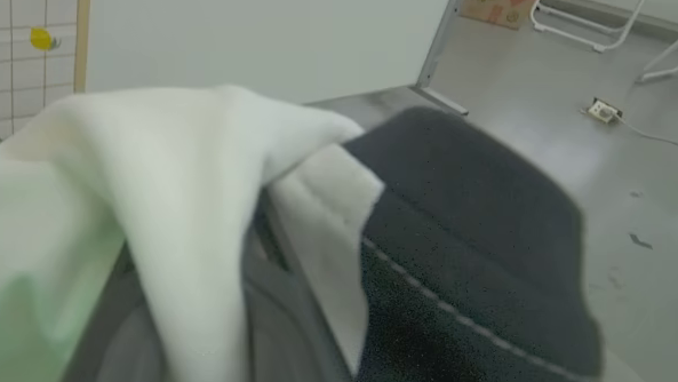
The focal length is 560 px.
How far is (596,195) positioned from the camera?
1.89 m

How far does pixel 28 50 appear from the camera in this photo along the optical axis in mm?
703

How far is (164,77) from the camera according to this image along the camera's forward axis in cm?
112.3

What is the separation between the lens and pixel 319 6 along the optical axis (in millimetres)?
1371

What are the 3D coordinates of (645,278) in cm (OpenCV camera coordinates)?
(73.9, 21.1, 162.2)

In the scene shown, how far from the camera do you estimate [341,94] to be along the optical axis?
5.395 ft

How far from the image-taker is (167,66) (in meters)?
1.15

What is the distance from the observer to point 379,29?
5.221 feet

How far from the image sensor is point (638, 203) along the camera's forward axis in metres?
1.93

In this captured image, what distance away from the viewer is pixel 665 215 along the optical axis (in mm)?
1904

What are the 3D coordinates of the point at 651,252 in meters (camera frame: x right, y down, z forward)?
(0.804, 0.156, 1.731)
